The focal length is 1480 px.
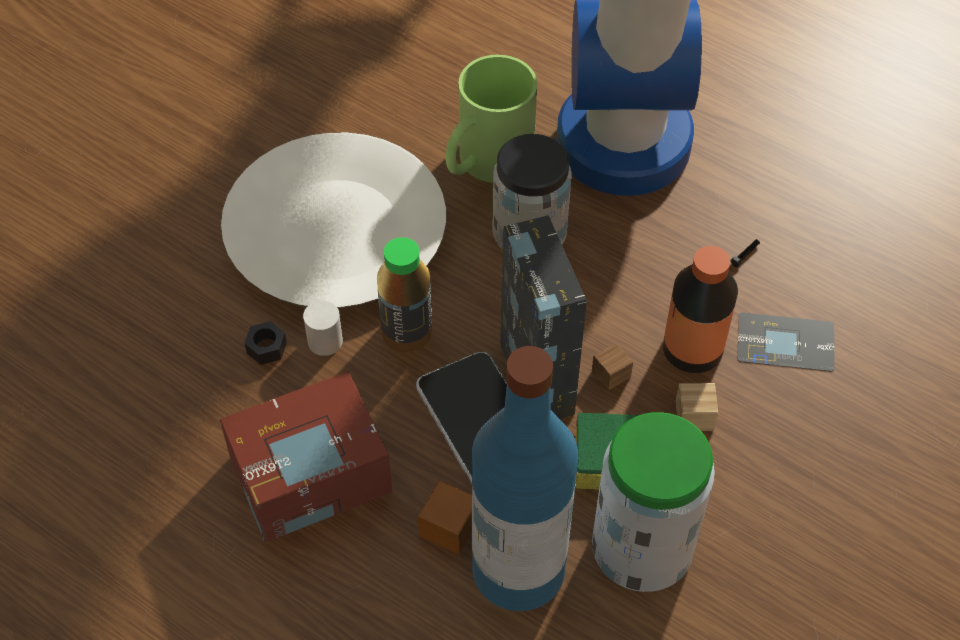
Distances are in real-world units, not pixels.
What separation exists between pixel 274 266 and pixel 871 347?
55.0 centimetres

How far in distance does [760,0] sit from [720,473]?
23.14 inches

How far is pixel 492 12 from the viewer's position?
5.179 ft

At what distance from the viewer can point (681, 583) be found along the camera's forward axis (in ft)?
3.932

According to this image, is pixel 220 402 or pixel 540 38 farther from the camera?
pixel 540 38

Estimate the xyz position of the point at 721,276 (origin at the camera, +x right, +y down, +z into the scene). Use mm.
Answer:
(200, -36, 1221)

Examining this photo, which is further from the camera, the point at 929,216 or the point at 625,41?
the point at 929,216

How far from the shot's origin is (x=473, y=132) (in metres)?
1.394

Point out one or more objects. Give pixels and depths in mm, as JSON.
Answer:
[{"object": "box", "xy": [307, 455], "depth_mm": 1192}, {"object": "block", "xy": [698, 404], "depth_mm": 1260}]

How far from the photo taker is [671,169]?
1.418 metres

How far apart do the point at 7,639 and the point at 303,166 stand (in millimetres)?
524

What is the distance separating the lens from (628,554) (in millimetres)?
1143

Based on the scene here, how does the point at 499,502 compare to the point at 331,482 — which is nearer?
the point at 499,502

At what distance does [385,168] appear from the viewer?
4.709ft

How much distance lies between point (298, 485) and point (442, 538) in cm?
12.6

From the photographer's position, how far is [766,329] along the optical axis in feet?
4.402

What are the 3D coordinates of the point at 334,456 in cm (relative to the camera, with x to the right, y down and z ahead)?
(-11.7, 11.0, 119.1)

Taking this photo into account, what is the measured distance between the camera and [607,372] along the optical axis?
1286 millimetres
